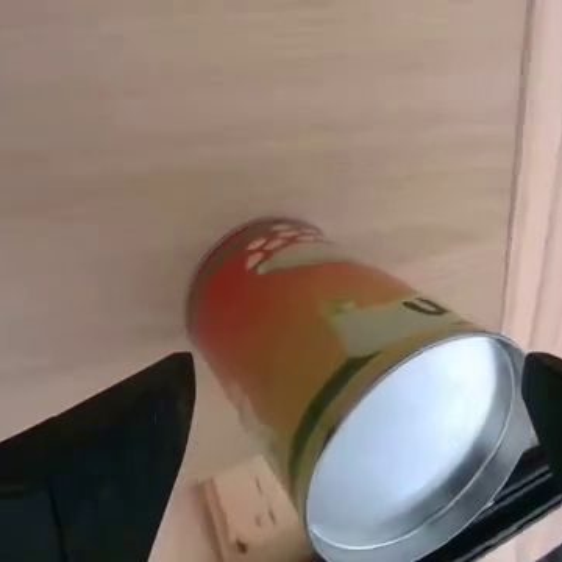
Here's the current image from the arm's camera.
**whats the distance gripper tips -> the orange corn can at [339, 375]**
0.008 meters

